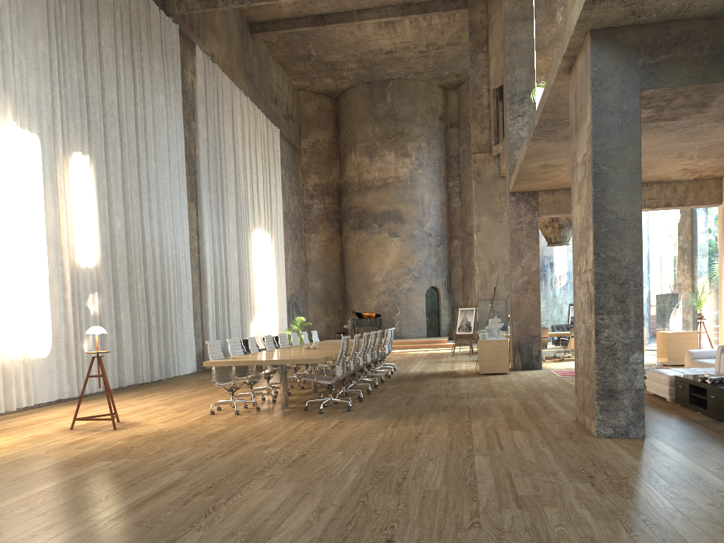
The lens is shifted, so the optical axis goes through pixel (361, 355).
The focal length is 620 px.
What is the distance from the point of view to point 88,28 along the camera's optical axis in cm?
1157

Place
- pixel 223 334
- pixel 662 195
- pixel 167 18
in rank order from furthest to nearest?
pixel 223 334 > pixel 167 18 > pixel 662 195

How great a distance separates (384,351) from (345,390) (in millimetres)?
4266

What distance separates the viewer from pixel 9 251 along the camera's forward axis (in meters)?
9.44

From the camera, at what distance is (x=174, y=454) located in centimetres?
603

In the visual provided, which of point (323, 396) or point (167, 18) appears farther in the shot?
point (167, 18)

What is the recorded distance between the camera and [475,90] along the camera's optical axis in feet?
66.1

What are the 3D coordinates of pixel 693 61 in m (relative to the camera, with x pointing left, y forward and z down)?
(-3.03, 5.68, -2.69)

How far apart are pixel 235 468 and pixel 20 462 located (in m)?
2.27

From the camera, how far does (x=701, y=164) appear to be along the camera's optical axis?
11.4m

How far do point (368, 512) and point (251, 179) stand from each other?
18333mm

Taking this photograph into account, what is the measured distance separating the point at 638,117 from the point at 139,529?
5495 millimetres

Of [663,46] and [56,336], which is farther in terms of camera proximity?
[56,336]

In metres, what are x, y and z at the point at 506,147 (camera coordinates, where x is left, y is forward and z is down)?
(-3.18, 13.66, -4.57)

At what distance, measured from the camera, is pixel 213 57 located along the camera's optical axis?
18.1m

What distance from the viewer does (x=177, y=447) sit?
638cm

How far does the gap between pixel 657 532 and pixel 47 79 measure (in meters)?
11.3

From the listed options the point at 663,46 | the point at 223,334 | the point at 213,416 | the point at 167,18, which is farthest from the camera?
the point at 223,334

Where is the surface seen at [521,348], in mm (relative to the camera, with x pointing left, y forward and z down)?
(-3483, 13575, -144)

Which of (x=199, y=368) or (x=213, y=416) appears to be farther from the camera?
(x=199, y=368)

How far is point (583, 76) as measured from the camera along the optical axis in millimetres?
6121

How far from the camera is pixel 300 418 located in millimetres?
8006

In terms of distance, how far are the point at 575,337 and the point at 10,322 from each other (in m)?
8.00
